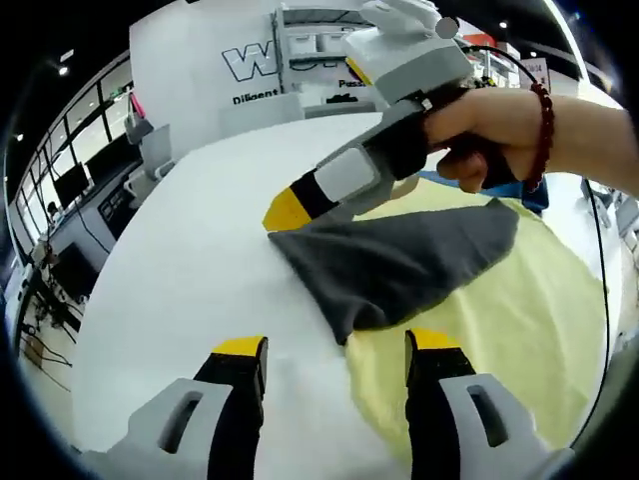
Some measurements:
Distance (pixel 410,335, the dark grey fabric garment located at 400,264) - 9.8 cm
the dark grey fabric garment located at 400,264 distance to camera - 18.2 cm
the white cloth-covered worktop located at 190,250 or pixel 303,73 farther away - pixel 303,73
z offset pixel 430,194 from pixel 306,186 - 13.6 cm
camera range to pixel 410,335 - 9.1 cm
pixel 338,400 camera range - 10.8 cm
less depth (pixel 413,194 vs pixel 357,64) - pixel 357,64
